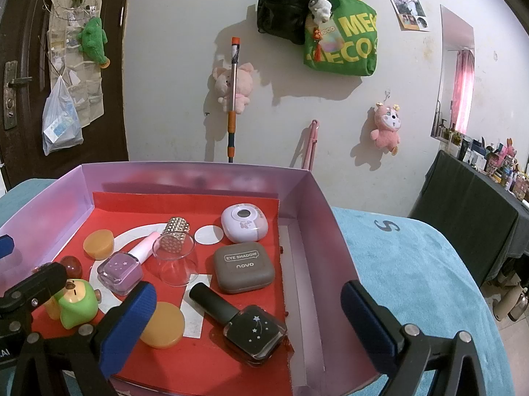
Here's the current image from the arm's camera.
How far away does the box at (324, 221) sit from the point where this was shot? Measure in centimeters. ~18.4 cm
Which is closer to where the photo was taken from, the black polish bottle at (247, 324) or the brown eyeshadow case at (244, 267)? the black polish bottle
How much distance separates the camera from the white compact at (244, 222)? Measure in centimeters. ~22.3 cm
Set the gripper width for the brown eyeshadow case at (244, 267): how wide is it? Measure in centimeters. ~4.9 cm
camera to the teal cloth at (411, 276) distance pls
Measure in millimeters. ~200 mm
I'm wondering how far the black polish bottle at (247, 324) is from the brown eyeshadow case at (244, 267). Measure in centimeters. ~5.5 cm
